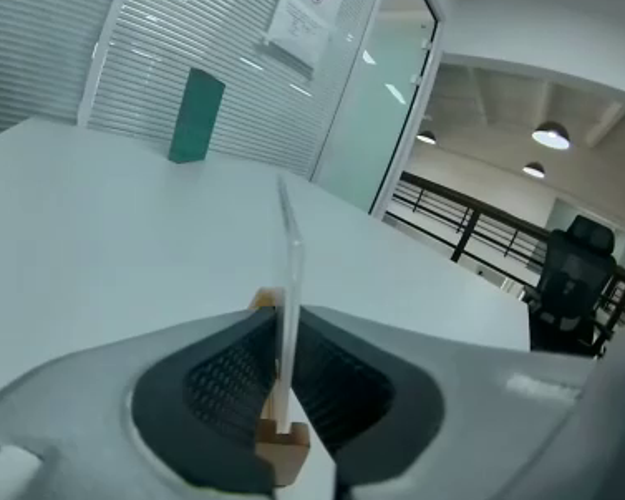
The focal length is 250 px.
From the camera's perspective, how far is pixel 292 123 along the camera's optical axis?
3.481 ft

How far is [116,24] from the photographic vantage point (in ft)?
1.299

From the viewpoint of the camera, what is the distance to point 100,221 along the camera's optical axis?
252 mm

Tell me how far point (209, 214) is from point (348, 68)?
1.203 meters

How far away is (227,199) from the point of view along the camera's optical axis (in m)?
0.500

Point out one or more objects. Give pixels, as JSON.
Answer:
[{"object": "card", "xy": [292, 290]}]

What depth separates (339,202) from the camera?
888 millimetres

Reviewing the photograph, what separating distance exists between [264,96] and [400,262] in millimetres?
832

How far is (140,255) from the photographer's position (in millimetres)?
244

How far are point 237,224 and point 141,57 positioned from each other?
66.5cm

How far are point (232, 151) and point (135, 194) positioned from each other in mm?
664

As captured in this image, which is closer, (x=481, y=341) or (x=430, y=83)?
(x=481, y=341)

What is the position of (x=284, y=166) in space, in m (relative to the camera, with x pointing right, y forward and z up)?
(-0.136, 1.172, 0.409)

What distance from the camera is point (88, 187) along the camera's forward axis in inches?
11.60

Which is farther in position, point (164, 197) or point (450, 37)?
point (450, 37)

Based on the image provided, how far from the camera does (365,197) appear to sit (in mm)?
1982

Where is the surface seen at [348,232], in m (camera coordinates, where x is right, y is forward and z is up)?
(0.089, 0.616, 0.041)

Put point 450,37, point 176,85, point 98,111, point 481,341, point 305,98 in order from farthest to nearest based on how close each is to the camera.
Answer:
point 450,37 > point 305,98 > point 176,85 > point 98,111 > point 481,341
